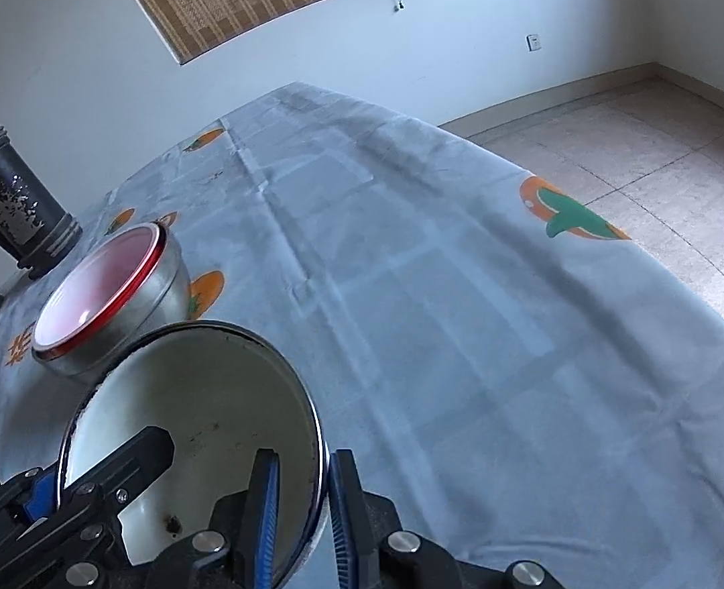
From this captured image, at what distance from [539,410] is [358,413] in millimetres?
79

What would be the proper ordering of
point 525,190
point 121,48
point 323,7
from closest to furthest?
1. point 525,190
2. point 121,48
3. point 323,7

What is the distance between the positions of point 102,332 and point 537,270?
0.234m

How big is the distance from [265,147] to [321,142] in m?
0.097

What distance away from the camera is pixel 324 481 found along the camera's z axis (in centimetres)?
10.5

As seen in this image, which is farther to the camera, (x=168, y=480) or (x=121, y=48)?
(x=121, y=48)

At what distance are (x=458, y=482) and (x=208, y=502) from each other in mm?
97

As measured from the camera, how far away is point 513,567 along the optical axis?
6.6 centimetres

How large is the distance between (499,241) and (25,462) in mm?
376

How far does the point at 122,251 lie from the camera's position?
0.885 feet

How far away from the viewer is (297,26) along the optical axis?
61.66 inches

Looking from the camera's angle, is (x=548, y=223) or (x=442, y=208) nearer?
(x=548, y=223)

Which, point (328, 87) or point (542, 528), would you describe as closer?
point (542, 528)

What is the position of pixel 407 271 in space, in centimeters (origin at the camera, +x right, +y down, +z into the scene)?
(2.6, -1.3, 23.3)

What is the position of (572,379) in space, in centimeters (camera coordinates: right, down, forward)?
(9.0, 3.2, 15.5)

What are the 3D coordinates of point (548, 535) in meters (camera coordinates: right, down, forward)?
(0.069, 0.079, 0.115)

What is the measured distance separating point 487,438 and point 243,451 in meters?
0.095

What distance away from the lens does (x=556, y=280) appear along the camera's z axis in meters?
0.193

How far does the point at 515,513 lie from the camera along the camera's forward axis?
0.125 meters

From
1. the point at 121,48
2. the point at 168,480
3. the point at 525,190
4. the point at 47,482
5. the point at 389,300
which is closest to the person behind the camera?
the point at 47,482

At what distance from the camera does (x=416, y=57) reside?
1805mm

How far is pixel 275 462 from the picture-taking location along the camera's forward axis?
0.105 metres

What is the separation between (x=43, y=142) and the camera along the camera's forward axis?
1.376 m
